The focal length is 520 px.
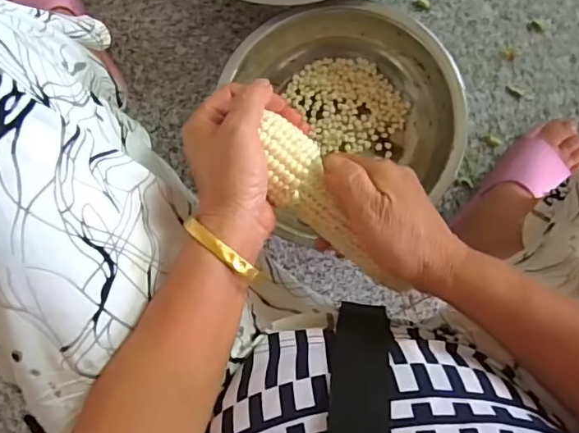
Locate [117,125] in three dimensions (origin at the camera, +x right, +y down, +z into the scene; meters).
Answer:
(-0.121, -0.064, 0.355)

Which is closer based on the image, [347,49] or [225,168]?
[225,168]

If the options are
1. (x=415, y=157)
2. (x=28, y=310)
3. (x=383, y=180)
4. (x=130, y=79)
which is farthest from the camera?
(x=130, y=79)

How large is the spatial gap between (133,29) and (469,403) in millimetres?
607

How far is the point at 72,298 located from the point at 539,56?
0.616m

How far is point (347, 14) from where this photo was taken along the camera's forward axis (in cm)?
59.9

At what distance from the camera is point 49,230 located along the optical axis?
281 mm

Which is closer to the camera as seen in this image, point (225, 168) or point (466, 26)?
point (225, 168)

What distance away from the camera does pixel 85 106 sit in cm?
32.6

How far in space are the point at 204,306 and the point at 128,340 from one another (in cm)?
5.0

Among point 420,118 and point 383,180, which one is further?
point 420,118

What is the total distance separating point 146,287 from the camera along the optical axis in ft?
1.042

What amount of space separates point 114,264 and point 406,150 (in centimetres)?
43.2

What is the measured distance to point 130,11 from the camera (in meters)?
0.674

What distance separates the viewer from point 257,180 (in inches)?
12.72

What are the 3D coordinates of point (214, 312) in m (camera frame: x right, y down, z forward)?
(-0.045, 0.056, 0.309)

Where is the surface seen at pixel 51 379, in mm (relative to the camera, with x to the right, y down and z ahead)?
(-138, 94, 297)

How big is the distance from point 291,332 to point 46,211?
0.556ft

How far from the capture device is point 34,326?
286 mm

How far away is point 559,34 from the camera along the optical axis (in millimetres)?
649

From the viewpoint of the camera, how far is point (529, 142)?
633mm

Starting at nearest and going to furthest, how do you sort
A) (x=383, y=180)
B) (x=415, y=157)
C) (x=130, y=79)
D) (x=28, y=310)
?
(x=28, y=310), (x=383, y=180), (x=415, y=157), (x=130, y=79)

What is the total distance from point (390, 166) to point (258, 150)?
86 mm
